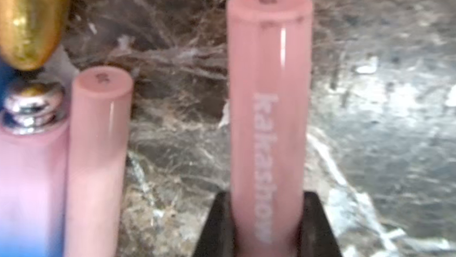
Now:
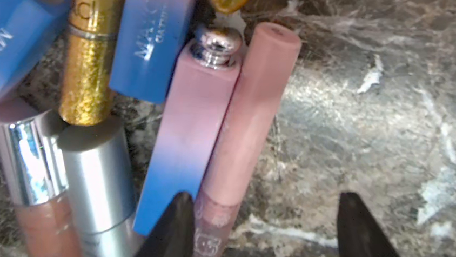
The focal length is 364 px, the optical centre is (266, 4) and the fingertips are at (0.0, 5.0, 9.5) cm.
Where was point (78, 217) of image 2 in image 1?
out of view
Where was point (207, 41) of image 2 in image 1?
[14, 106]
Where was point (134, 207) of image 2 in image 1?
out of view
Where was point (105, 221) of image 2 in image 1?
out of view
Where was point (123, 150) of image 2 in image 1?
out of view
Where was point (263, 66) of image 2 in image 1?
[85, 123]
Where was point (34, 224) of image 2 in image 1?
out of view
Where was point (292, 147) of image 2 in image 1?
[164, 193]
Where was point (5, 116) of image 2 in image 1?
out of view
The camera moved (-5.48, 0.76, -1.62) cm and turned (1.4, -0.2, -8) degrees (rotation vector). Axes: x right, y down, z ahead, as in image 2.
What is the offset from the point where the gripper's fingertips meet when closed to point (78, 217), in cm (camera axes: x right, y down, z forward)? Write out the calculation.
Match in image 1: out of view, so can't triangulate
Depth ≈ 13.3 cm
Right of the camera ≈ -6.9 cm
Down from the camera ≈ 7.3 cm
Offset = (right, down, depth) - fingertips = (-6.9, 7.3, 13.3) - (0.0, 5.0, 9.5) = (-6.9, 2.3, 3.8) cm
Between the fingers? no
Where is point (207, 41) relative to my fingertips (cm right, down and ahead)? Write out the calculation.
Match in image 1: (14, 106)
Lens distortion: small
Corrected for the turn = (14, 106) rotated by (-1.4, 0.2, 8) degrees = (2, 79)
Disparity in x = 2 - 207 = -205 px
Pixels from centre = 2 - 266 = -264 px
Depth = (focal length · move right - pixels from centre · move ahead) / disparity = (364 · (-5.48) - (-264) · (-1.62)) / (-205) = (-1994.72 - 427.68) / (-205) = -2422.4 / (-205) = 11.8 cm
Right of the camera = (x - centre x) · depth / focal length = (207 - 266) · 11.8 / 364 = -1.9 cm
Down from the camera = (y - centre y) · depth / focal length = (41 - 4) · 11.8 / 364 = 1.2 cm
Offset = (right, down, depth) - fingertips = (-1.9, 1.2, 11.8) - (0.0, 5.0, 9.5) = (-1.9, -3.8, 2.3) cm
Between the fingers? no
